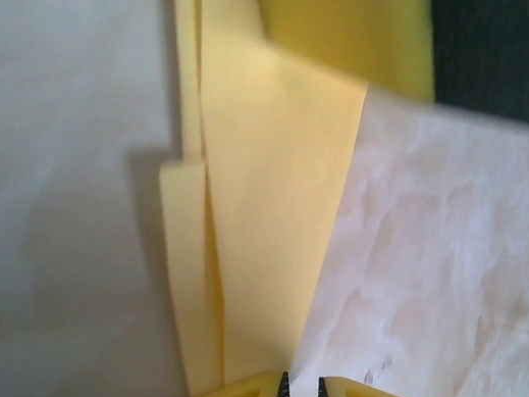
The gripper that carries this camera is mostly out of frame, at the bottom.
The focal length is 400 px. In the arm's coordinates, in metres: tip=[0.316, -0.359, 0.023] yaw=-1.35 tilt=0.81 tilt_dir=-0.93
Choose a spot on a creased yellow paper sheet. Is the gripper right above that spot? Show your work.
Creased yellow paper sheet: at (280, 114)
Where the gripper would land: (284, 384)
Gap right in the image ≈ -0.003 m
Gap up in the image ≈ 0.063 m
Image right, in the arm's axes = (cos(yaw), sin(yaw)) = (cos(-1.35), sin(-1.35)) = (0.219, -0.976)
Image up, in the arm's axes = (-sin(yaw), cos(yaw)) = (0.976, 0.219)
Move = gap right · image right + gap up · image up = -0.003 · (0.219, -0.976) + 0.063 · (0.976, 0.219) = (0.061, 0.017) m
New position = tip + move = (0.316, -0.359) + (0.061, 0.017) = (0.377, -0.342) m
Distance to move = √(0.061² + 0.017²) = 0.063 m
Lined up (within 0.02 m)? 0.063 ≥ 0.02, so no
